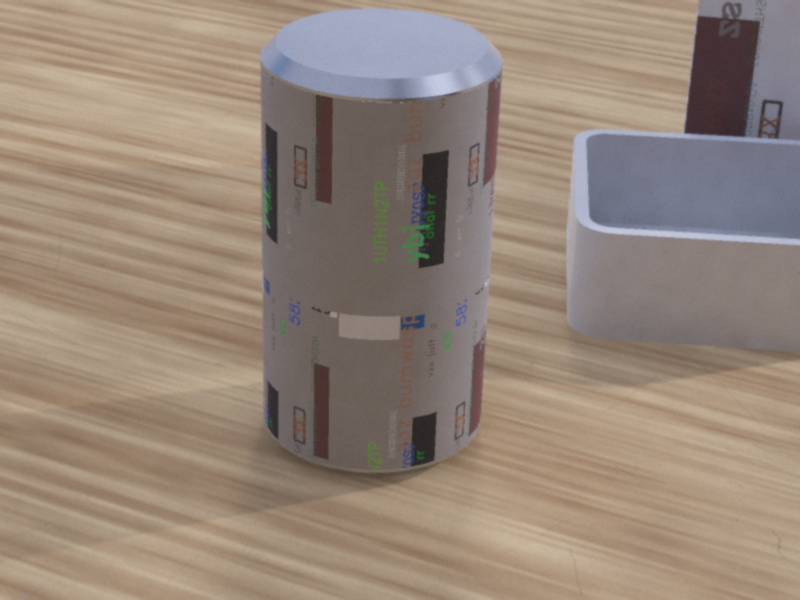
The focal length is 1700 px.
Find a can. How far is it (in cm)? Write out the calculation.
Position in the image: (376, 236)
Opposite edges: (381, 9), (381, 476)
Size in the image = 476 − 9 = 467 px
Actual size ≈ 13.3 cm
Depth = focal length × actual size / size in the image = 1700 × 13.3 / 467 = 48.4 cm
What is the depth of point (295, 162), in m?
0.452
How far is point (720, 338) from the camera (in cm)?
56.8
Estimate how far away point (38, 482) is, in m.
0.485
